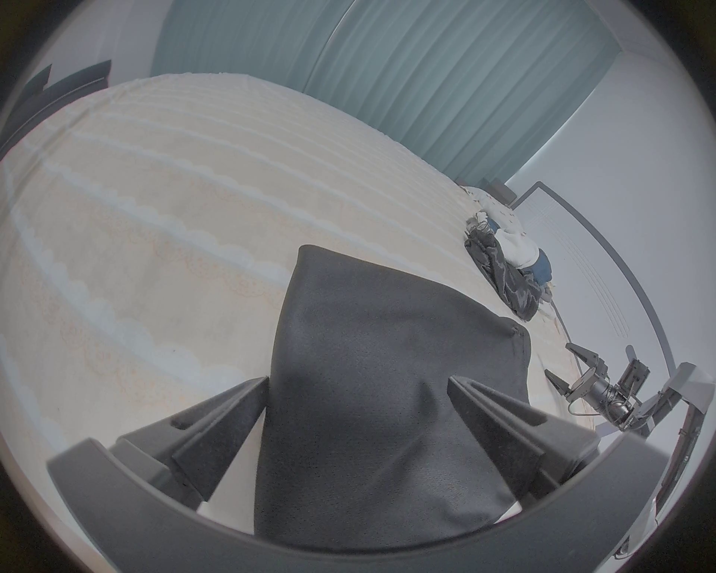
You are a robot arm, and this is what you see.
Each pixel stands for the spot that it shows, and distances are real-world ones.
the point at x=222, y=180 to the point at x=236, y=253 straight line:
4 inches.
real distance the point at x=316, y=250 to the point at x=390, y=109:
60 inches.
the point at x=390, y=109 rearward offset from the point at x=316, y=250:
35 inches.
range to the point at x=262, y=199:
6 inches.
the point at x=296, y=194 distance from viewpoint:
7 inches.
